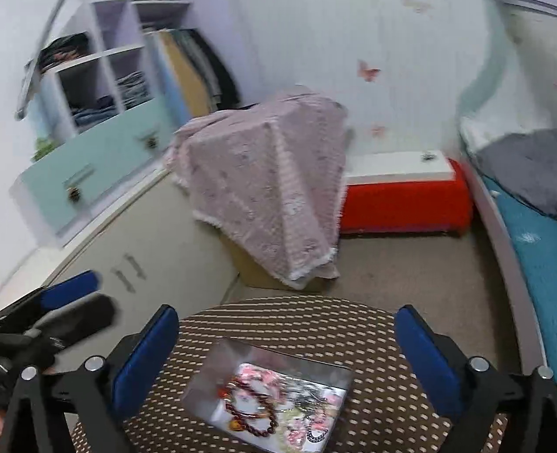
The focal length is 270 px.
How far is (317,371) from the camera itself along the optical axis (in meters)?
0.226

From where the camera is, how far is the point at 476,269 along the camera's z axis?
1045mm

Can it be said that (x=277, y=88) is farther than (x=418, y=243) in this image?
Yes

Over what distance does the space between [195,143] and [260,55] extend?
0.775m

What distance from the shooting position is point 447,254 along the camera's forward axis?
119.0 centimetres

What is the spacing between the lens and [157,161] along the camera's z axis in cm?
105.4

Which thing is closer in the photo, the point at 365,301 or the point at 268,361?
the point at 268,361

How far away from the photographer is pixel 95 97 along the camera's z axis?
85.8 centimetres

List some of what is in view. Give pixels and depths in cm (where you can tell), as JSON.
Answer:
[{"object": "brown dotted cloth", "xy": [375, 429], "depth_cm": 19.4}, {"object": "open metal tin", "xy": [217, 367], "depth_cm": 25.7}, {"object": "dark red bead bracelet", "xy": [252, 411]}]

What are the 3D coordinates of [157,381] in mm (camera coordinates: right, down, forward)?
(-168, 211, 302)

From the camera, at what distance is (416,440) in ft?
0.553

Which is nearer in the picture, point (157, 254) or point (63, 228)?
point (63, 228)

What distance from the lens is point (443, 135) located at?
1262 millimetres

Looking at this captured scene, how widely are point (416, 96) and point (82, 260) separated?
164.8 cm

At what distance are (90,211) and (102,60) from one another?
604 mm

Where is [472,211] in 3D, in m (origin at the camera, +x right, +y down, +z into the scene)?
(1.069, -0.089, 1.216)

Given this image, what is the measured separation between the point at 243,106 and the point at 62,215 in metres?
1.119

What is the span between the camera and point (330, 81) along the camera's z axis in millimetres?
1327
